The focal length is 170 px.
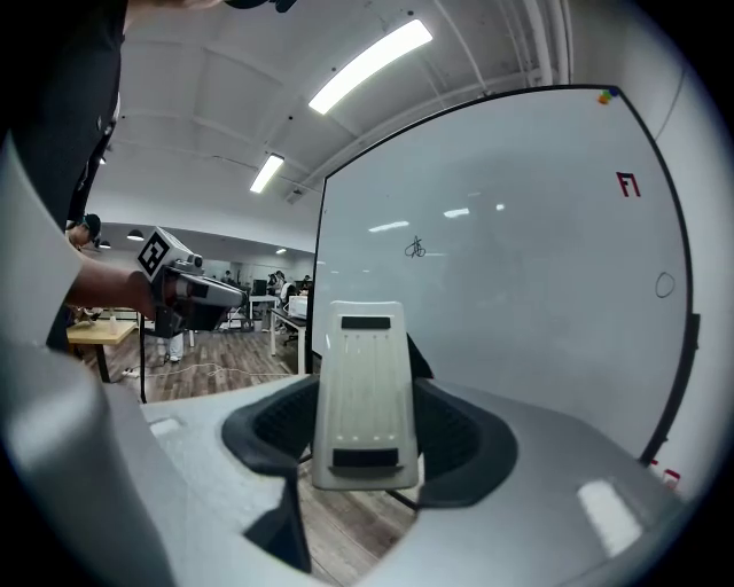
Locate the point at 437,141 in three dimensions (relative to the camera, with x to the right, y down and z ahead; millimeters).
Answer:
(232, -501, 447)

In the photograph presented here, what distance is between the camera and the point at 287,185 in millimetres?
3847

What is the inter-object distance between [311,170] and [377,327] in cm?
462.8

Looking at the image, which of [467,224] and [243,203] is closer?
[467,224]

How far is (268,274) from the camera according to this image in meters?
5.222

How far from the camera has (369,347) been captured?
9.5cm

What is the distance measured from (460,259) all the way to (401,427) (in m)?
0.426

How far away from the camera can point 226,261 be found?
169.79 inches

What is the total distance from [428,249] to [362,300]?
295mm

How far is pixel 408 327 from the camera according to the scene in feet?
1.631

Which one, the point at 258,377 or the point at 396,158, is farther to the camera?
the point at 258,377

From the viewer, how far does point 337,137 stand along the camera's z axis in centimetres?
259.6

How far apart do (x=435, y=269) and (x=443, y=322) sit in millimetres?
143

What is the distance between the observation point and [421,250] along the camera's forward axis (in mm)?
485

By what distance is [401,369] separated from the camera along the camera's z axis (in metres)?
0.088

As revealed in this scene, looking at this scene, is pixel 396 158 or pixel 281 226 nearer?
pixel 396 158

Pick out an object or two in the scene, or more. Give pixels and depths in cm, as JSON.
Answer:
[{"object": "beige eraser", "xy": [365, 390], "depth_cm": 8.3}, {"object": "scribble", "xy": [416, 247], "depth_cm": 49.7}]

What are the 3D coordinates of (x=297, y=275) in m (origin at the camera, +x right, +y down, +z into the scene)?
(-2.443, -0.558, 5.754)
